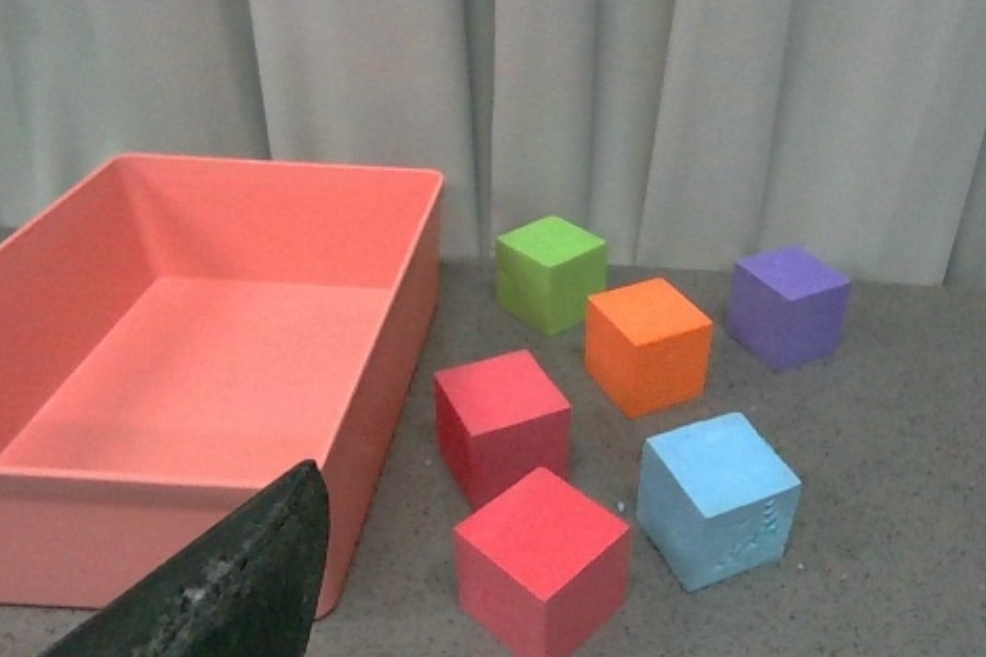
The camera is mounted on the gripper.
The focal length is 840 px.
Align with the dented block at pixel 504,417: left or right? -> Left.
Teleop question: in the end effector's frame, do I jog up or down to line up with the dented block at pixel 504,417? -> Down.
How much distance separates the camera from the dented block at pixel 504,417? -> Approximately 0.453m.
